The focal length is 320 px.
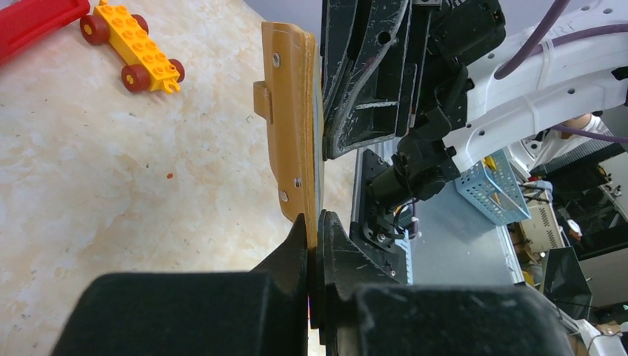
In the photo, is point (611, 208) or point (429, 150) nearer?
point (429, 150)

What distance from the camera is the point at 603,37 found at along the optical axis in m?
0.299

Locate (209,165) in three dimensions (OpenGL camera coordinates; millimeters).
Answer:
(-122, 14, -355)

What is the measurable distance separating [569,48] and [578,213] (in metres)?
6.367

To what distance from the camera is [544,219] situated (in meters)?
2.794

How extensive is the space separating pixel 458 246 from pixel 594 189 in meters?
6.249

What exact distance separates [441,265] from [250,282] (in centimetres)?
61.1

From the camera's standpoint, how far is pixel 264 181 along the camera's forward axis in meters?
0.398

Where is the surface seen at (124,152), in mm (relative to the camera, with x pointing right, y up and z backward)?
(-182, 24, -297)

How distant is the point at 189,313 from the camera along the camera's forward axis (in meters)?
0.031

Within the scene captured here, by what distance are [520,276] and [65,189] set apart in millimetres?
936

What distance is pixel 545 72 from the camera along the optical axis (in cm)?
32.1

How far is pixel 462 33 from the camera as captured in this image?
263 millimetres

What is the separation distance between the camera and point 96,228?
251 millimetres

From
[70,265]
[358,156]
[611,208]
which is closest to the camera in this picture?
[70,265]

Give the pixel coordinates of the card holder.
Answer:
(292, 126)

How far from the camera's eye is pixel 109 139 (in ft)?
0.964

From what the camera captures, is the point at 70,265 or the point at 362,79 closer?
the point at 362,79
